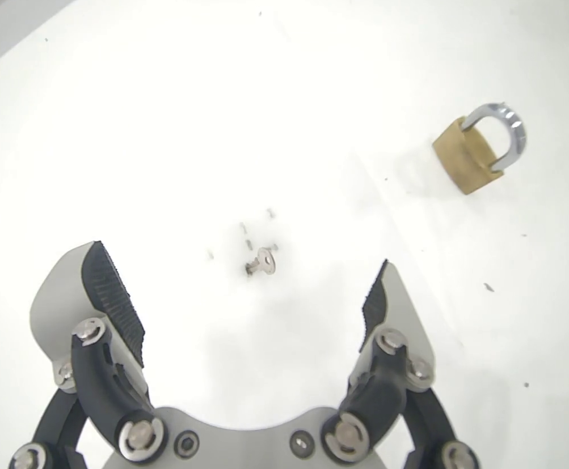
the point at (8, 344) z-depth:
207 millimeters
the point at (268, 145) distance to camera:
222 millimeters
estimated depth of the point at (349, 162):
215 millimeters
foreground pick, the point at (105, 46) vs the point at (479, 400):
the point at (479, 400)
